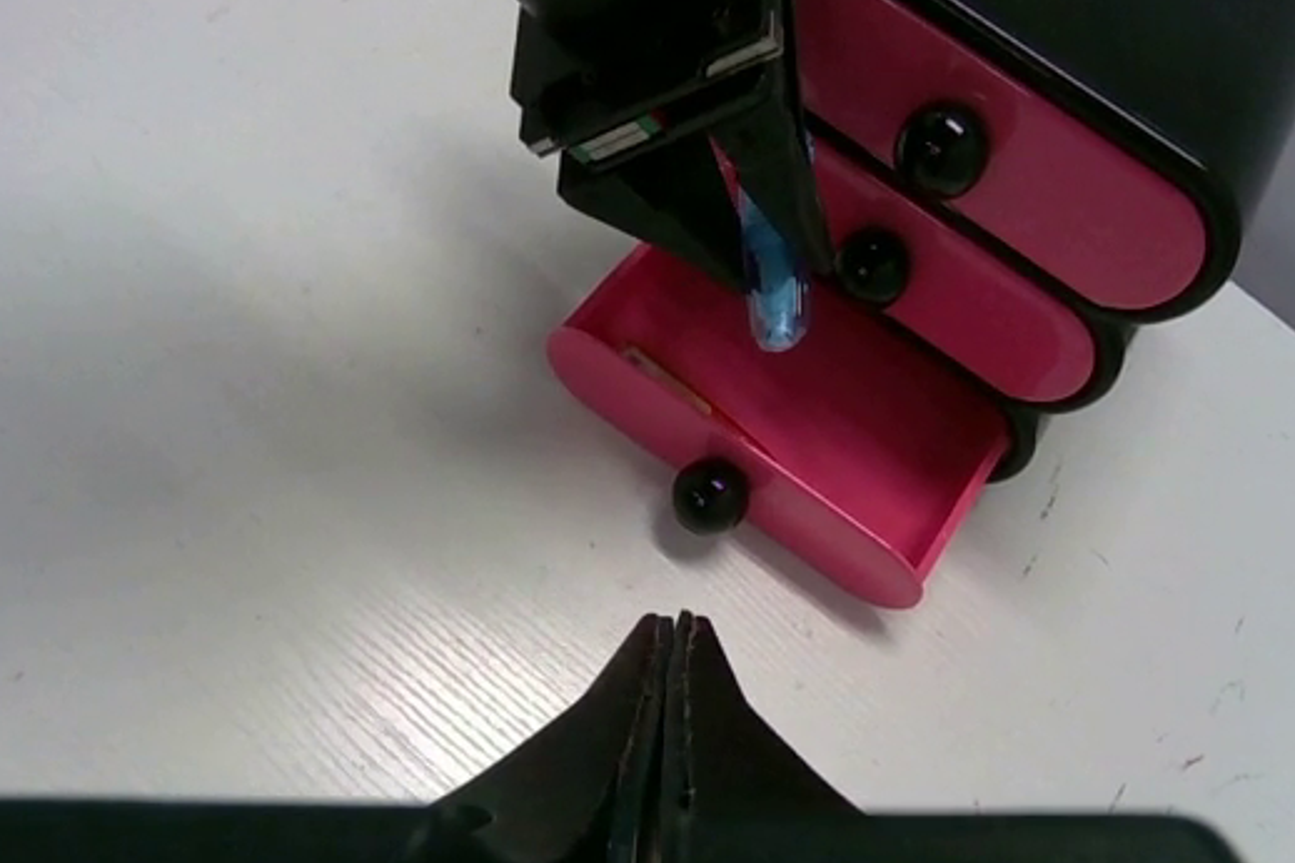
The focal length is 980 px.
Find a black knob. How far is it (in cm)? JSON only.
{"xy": [941, 153], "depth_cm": 30.4}
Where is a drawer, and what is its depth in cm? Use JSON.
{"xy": [1056, 193], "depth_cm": 31.2}
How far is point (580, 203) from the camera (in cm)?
29.4
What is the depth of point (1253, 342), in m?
0.548
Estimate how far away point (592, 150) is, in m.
0.273
